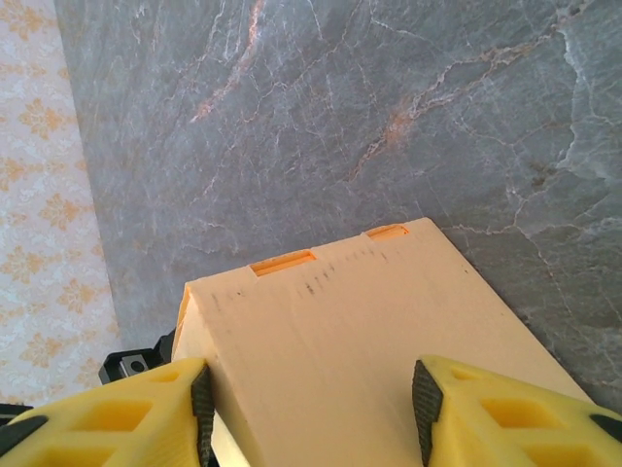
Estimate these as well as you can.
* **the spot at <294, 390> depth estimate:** 3 inches
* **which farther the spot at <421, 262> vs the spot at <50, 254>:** the spot at <50, 254>
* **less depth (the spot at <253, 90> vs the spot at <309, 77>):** the spot at <309, 77>
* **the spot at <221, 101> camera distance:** 10 inches
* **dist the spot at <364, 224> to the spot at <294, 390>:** 4 inches
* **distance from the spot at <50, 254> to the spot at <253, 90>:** 21 inches
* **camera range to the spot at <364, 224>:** 7 inches
